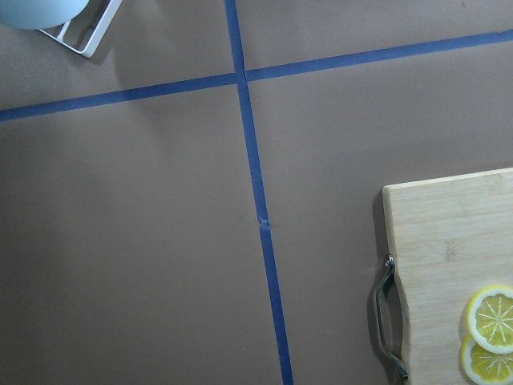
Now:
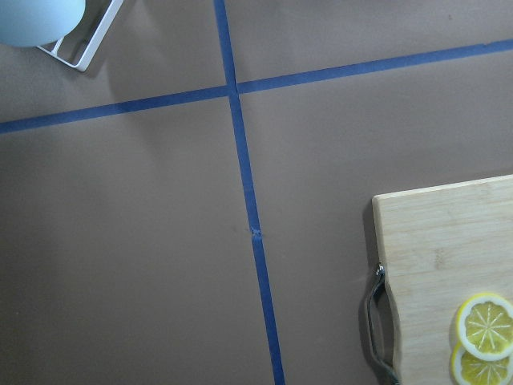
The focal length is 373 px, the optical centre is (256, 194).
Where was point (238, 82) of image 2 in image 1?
[247, 69]
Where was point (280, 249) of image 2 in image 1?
[289, 240]
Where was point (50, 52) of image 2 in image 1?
[56, 37]
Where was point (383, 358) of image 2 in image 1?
[391, 350]
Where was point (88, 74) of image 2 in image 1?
[94, 61]
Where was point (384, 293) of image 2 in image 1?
[393, 284]
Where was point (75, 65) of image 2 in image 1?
[81, 51]
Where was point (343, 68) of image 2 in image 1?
[354, 56]
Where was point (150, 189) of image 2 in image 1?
[157, 178]
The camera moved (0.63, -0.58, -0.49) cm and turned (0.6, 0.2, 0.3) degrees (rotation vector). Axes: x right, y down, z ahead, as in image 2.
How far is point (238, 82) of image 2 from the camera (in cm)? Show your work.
In image 1: (247, 69)
Lens distortion: small
Without the rotation = (247, 69) rotated by (-0.6, -0.2, -0.3) degrees = (245, 73)
Parallax in y = 73 − 82 = -9 px, too small to triangulate
Estimated depth ≈ 33.8 cm
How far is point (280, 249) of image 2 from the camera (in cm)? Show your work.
In image 1: (289, 240)
Lens distortion: small
Without the rotation = (289, 240) rotated by (-0.6, -0.2, -0.3) degrees = (288, 244)
Parallax in x = 288 − 280 = 8 px, too small to triangulate
Estimated depth ≈ 34.6 cm
